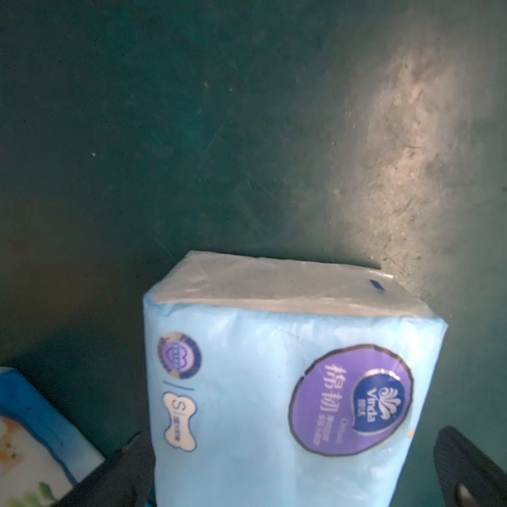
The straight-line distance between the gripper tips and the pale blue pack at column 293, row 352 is 1.0 inches.
